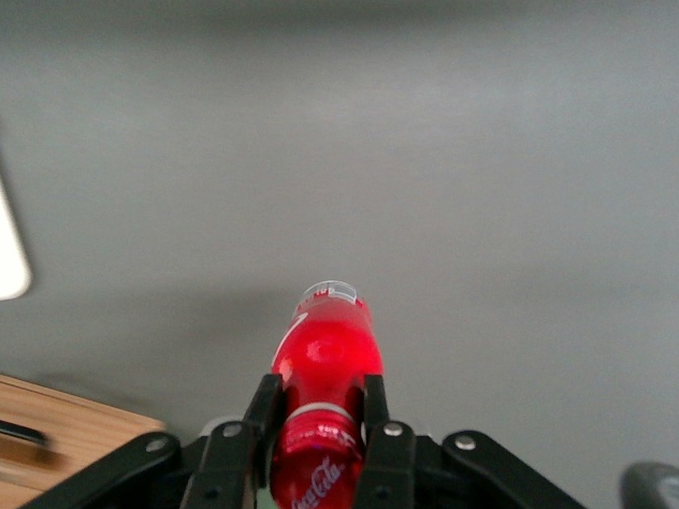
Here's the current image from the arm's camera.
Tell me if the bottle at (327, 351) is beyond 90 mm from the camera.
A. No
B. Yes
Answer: B. Yes
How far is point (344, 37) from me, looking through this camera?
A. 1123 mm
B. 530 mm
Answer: B. 530 mm
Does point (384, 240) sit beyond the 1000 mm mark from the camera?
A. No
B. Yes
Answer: A. No
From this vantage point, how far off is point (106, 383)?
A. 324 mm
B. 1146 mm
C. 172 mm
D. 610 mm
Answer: D. 610 mm
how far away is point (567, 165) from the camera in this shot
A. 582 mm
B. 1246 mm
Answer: A. 582 mm
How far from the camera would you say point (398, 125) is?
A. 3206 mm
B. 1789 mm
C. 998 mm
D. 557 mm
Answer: D. 557 mm
